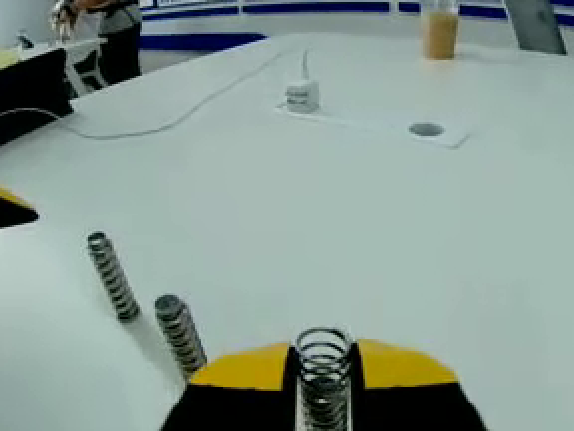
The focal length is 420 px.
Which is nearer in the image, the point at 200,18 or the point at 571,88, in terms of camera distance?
the point at 571,88

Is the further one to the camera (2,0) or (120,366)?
(2,0)

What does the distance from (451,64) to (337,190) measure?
20.21 inches

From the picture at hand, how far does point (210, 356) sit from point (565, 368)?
182 millimetres

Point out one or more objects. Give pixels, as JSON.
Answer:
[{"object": "thin silver coil spring", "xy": [323, 394]}]

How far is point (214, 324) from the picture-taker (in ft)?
0.768

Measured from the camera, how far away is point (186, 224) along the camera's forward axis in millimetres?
328

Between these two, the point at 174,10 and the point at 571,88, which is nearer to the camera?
the point at 571,88

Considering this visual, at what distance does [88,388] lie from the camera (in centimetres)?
19.5

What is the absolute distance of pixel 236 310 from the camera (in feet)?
0.798

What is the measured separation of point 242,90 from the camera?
66.2cm

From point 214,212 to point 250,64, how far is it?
0.583 m

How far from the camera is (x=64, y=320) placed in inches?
9.44

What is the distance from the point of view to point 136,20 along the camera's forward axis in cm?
224.3

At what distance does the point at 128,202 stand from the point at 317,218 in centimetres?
17.7

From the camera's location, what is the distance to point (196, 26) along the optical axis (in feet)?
10.680

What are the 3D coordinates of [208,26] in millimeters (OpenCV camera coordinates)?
(-679, -1526, 3170)

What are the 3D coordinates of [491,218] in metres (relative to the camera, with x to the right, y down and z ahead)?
(0.151, 0.006, 0.287)
